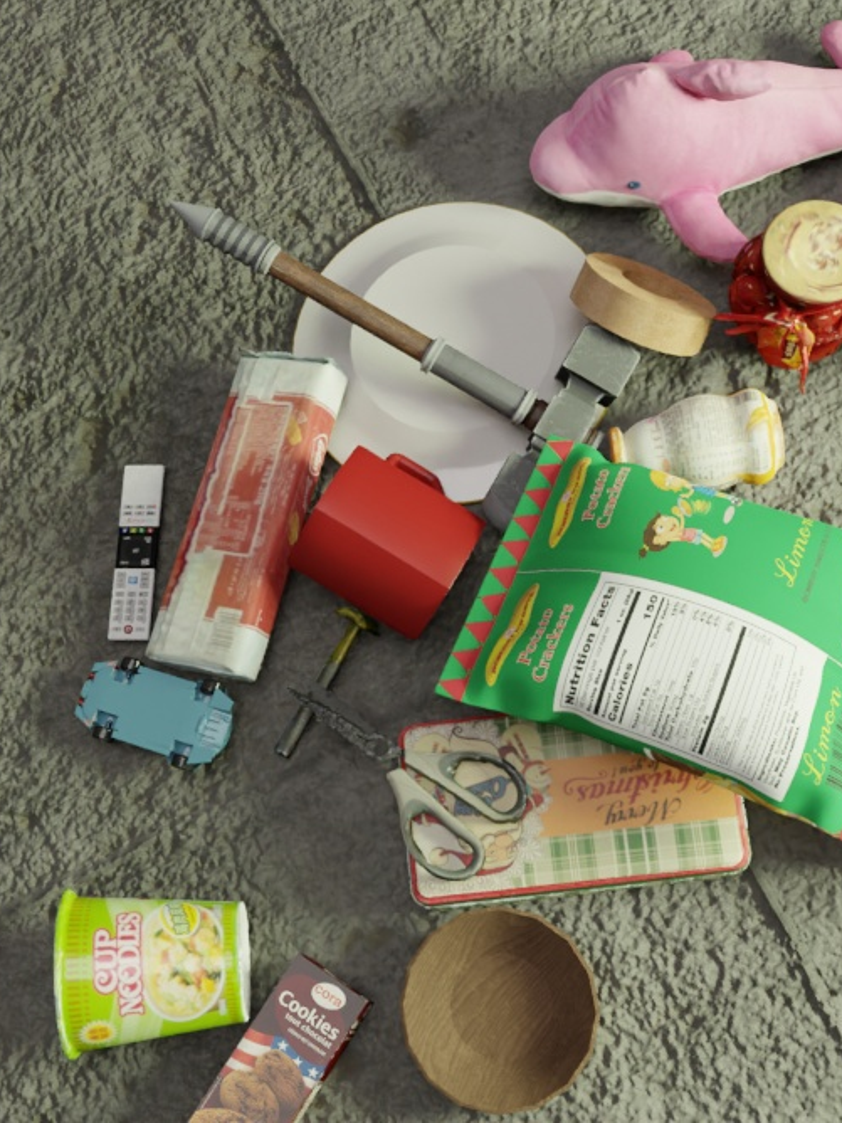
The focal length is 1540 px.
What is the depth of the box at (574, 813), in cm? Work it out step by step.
Edge pixels: (407, 850), (746, 808)
True span across the view ≈ 20.9 cm
Span in the image = √((746 − 407)² + (850 − 808)²) = 342 px
Depth = focal length × true span / span in the image = 1540 × 20.9 / 342 = 94.1 cm
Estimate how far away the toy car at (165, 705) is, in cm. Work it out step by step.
Edge pixels: (80, 689), (232, 732)
True span across the view ≈ 10.3 cm
Span in the image = √((232 − 80)² + (732 − 689)²) = 158 px
Depth = focal length × true span / span in the image = 1540 × 10.3 / 158 = 100.4 cm
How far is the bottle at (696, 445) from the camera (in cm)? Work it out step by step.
Edge pixels: (607, 454), (784, 433)
True span across the view ≈ 11.5 cm
Span in the image = √((784 − 607)² + (454 − 433)²) = 178 px
Depth = focal length × true span / span in the image = 1540 × 11.5 / 178 = 99.5 cm
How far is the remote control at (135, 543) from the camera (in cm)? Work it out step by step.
Edge pixels: (145, 464), (128, 641)
True span across the view ≈ 12.1 cm
Span in the image = √((145 − 128)² + (641 − 464)²) = 178 px
Depth = focal length × true span / span in the image = 1540 × 12.1 / 178 = 104.7 cm
